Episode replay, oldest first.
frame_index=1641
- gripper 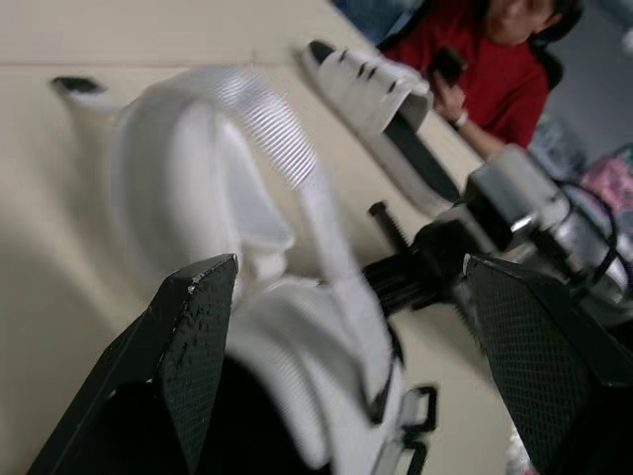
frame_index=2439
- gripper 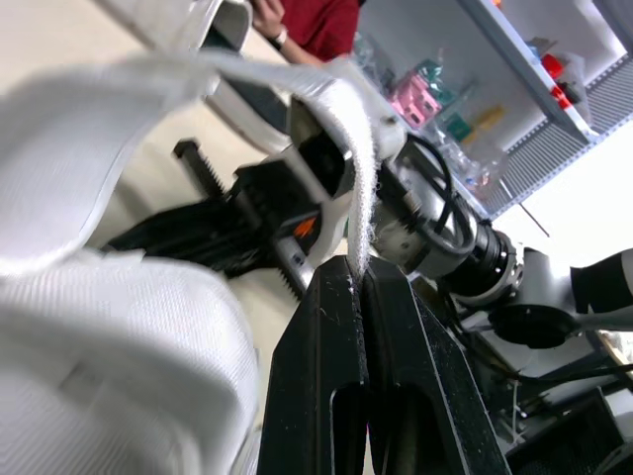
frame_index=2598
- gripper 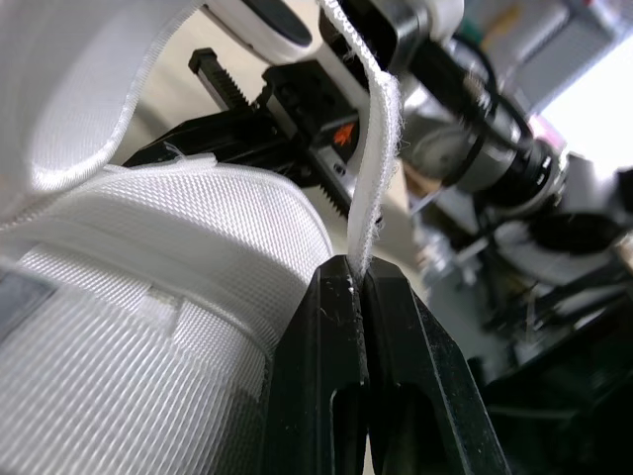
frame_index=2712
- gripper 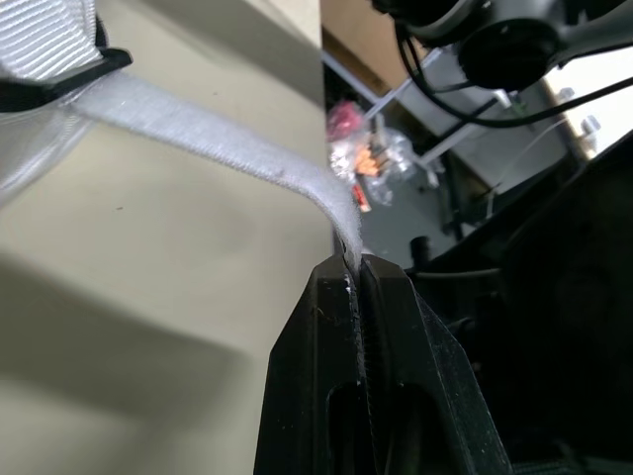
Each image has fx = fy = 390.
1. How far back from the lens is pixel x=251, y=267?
0.155m
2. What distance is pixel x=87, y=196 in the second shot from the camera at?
0.114m
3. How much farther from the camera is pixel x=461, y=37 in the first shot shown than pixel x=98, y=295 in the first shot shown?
0.846m
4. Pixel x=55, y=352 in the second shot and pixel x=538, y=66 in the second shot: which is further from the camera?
pixel x=538, y=66 in the second shot
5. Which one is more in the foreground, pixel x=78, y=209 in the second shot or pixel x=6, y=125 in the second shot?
pixel x=6, y=125 in the second shot
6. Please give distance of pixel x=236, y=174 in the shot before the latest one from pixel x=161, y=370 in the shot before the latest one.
0.056m
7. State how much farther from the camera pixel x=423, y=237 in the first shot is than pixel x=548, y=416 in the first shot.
0.176m
